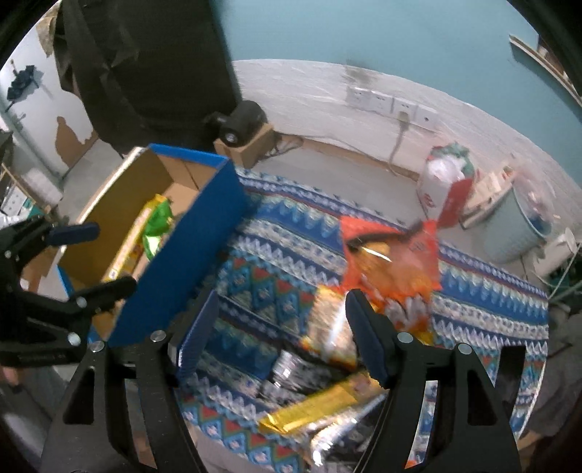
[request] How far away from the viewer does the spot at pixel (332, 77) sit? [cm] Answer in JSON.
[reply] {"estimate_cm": 64.4}
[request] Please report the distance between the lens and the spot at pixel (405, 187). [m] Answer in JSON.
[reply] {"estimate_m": 0.803}
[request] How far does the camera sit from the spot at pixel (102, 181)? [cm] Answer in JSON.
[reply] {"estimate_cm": 120.1}
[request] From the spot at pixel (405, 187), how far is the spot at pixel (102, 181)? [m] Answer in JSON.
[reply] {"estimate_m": 1.856}
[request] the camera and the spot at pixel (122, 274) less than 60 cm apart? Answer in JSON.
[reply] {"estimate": true}
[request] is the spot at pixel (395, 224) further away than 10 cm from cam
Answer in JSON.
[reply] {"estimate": true}
